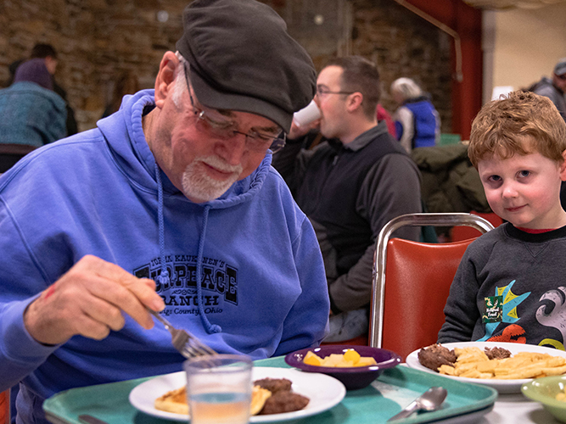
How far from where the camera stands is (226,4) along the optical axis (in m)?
1.11

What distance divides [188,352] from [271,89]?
39 centimetres

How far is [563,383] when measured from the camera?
3.03ft

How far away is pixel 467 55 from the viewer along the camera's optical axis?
1046cm

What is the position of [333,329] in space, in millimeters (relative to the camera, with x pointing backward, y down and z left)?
(-2512, 407, -177)

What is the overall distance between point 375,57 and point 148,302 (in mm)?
9900

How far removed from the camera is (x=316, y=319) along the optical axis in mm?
1408

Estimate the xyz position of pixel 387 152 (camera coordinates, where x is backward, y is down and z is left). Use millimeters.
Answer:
(-2733, -227, -396)

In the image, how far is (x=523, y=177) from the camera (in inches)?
61.4

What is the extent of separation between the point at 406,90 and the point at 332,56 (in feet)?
8.60

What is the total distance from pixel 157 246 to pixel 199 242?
2.8 inches

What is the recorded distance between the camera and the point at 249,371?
751 mm

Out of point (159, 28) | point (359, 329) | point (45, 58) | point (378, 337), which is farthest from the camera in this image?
point (159, 28)

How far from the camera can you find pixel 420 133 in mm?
7230

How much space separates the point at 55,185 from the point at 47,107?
3.46 meters

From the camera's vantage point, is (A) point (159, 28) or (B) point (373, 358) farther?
(A) point (159, 28)

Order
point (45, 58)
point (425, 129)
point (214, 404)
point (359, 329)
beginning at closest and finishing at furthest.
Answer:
point (214, 404) → point (359, 329) → point (45, 58) → point (425, 129)

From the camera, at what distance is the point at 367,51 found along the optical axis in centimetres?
1031

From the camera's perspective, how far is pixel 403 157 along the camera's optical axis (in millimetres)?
2706

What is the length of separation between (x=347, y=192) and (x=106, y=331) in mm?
1891

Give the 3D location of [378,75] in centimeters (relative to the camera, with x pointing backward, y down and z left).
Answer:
(-313, -59, -41)

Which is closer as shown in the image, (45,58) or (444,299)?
(444,299)

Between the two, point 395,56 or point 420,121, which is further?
point 395,56
